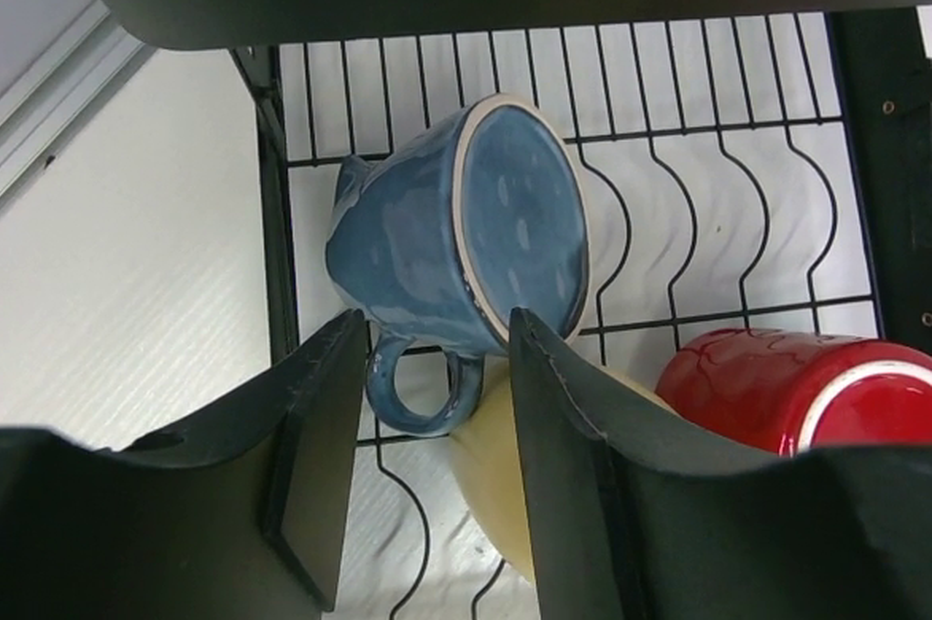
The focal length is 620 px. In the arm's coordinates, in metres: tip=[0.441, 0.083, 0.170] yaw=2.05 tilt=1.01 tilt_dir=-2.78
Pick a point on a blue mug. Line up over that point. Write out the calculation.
Blue mug: pixel (460, 229)
Spot straight below the gripper: (398, 326)
Error right in the picture ≈ 0.014 m
Error up in the picture ≈ 0.030 m
Picture right, in the arm's axes = (cos(yaw), sin(yaw)) = (cos(2.05), sin(2.05)) = (-0.461, 0.887)
Picture up, in the arm's axes = (-sin(yaw), cos(yaw)) = (-0.887, -0.461)
Move = error right × picture right + error up × picture up = 0.014 × (-0.461, 0.887) + 0.030 × (-0.887, -0.461) = (-0.033, -0.001) m
Target = tip + move = (0.441, 0.083) + (-0.033, -0.001) = (0.408, 0.082) m
Distance to move = √((-0.033)² + (-0.001)²) = 0.033 m
Lined up already (within 0.02 m)? 0.033 ≥ 0.02, so no
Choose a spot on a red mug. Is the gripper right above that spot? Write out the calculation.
Red mug: pixel (778, 391)
Spot straight below the gripper: (398, 326)
Error right in the picture ≈ 0.125 m
Error up in the picture ≈ -0.022 m
Picture right, in the arm's axes = (cos(yaw), sin(yaw)) = (cos(2.05), sin(2.05)) = (-0.461, 0.887)
Picture up, in the arm's axes = (-sin(yaw), cos(yaw)) = (-0.887, -0.461)
Move = error right × picture right + error up × picture up = 0.125 × (-0.461, 0.887) + (-0.022) × (-0.887, -0.461) = (-0.038, 0.121) m
Target = tip + move = (0.441, 0.083) + (-0.038, 0.121) = (0.403, 0.204) m
Distance to move = √((-0.038)² + 0.121²) = 0.127 m
Lined up (within 0.02 m)? 0.127 ≥ 0.02, so no
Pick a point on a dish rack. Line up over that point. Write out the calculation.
Dish rack: pixel (732, 86)
Spot straight below the gripper: (398, 326)
Error right in the picture ≈ 0.180 m
Error up in the picture ≈ 0.124 m
Picture right, in the arm's axes = (cos(yaw), sin(yaw)) = (cos(2.05), sin(2.05)) = (-0.461, 0.887)
Picture up, in the arm's axes = (-sin(yaw), cos(yaw)) = (-0.887, -0.461)
Move = error right × picture right + error up × picture up = 0.180 × (-0.461, 0.887) + 0.124 × (-0.887, -0.461) = (-0.193, 0.102) m
Target = tip + move = (0.441, 0.083) + (-0.193, 0.102) = (0.248, 0.185) m
Distance to move = √((-0.193)² + 0.102²) = 0.218 m
Lined up already (within 0.02 m)? 0.218 ≥ 0.02, so no
